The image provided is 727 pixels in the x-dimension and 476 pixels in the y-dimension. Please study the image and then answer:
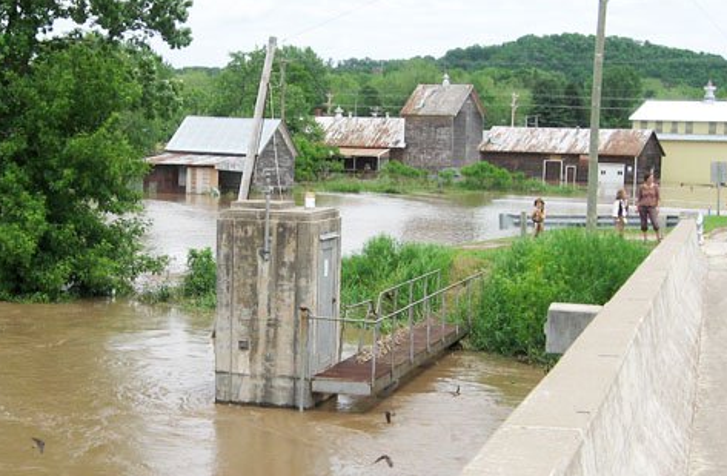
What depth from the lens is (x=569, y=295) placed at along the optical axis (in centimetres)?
2048

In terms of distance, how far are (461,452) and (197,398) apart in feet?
14.9

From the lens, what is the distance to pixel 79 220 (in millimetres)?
28015

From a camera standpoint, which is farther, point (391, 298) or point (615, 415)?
point (391, 298)

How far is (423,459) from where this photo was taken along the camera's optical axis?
48.2 feet

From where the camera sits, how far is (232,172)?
246 feet

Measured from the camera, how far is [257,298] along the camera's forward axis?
16599 mm

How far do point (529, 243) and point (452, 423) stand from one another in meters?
6.69

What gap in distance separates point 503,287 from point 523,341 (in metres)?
1.03

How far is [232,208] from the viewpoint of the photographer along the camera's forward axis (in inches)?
674

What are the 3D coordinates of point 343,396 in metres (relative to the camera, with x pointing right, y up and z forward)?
(-0.31, -2.45, 18.07)

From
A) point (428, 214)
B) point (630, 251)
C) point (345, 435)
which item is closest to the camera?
point (345, 435)

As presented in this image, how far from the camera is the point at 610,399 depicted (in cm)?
646

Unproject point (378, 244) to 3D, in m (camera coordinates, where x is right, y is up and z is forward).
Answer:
(0.34, -0.15, 25.94)

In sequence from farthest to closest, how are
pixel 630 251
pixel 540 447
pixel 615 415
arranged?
1. pixel 630 251
2. pixel 615 415
3. pixel 540 447

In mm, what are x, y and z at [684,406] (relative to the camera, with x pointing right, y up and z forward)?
(2819, -1477, 10311)

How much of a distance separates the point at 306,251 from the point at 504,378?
4964 millimetres

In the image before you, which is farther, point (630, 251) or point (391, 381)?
point (630, 251)

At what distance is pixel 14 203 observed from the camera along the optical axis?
2682 centimetres

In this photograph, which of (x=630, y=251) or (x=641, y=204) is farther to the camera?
(x=641, y=204)

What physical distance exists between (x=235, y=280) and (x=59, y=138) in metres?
12.1

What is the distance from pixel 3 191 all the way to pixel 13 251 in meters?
1.68

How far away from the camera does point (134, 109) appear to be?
29717 mm
